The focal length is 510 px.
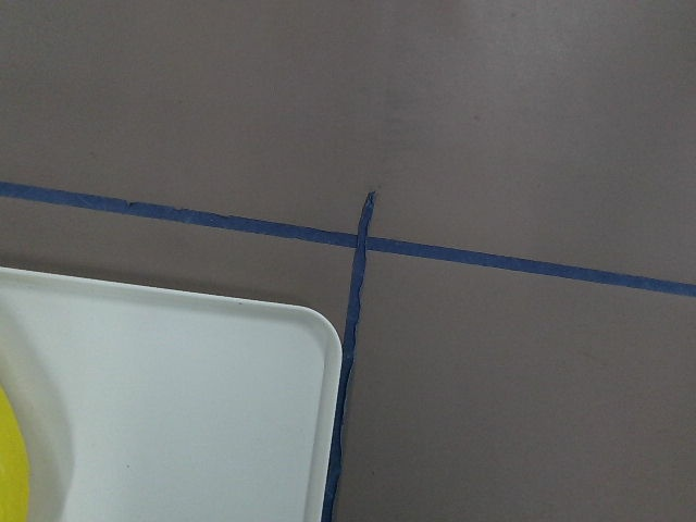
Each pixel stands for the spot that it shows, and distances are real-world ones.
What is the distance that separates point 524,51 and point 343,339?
0.273 meters

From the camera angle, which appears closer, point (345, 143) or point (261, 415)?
point (261, 415)

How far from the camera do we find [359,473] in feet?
1.189

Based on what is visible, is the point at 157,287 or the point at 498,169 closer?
the point at 157,287

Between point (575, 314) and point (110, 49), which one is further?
point (575, 314)

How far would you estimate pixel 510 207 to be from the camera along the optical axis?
1.300ft

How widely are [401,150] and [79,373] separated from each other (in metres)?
0.277

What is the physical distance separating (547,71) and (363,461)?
0.338m

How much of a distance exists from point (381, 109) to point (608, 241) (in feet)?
0.691

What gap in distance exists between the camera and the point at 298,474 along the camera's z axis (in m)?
0.353

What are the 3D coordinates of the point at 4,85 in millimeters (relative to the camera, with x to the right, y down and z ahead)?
(-238, -124, 349)

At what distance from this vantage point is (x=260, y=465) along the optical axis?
0.350 m

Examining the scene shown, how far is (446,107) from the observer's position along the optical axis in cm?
39.5

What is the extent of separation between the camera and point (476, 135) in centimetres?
39.7

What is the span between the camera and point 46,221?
34.6cm

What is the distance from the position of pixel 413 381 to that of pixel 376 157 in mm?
170

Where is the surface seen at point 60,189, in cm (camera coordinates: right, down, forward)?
(-19.9, -5.1, 34.8)

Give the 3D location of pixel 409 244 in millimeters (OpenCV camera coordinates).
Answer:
(46, -15, 382)

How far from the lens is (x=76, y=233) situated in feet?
1.141

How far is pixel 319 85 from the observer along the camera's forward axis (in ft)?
1.250

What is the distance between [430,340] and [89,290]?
0.796 feet
